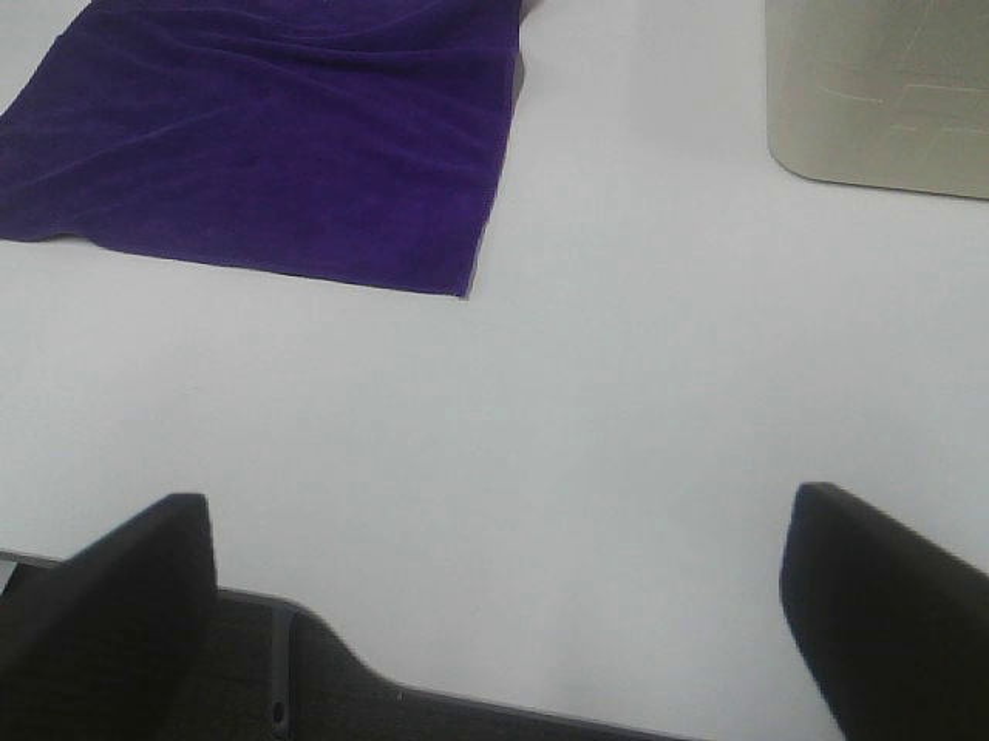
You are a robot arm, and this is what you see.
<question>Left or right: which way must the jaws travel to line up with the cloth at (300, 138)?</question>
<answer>left</answer>
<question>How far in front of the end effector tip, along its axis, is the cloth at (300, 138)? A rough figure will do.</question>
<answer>about 40 centimeters</answer>
